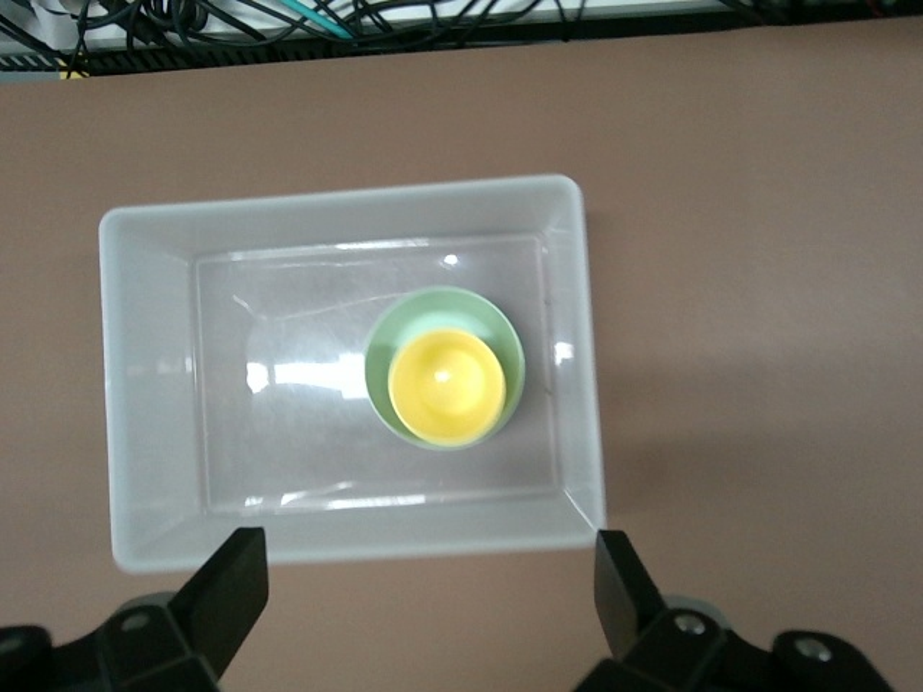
Aligning the TCP with the green bowl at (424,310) requires a shift to the left.
The Euclidean distance from the gripper fingertips to the yellow cup is 22 centimetres.
In camera coordinates, the green bowl has a depth of 43 centimetres.
To line up on the green bowl, the camera view shows the gripper should go up.
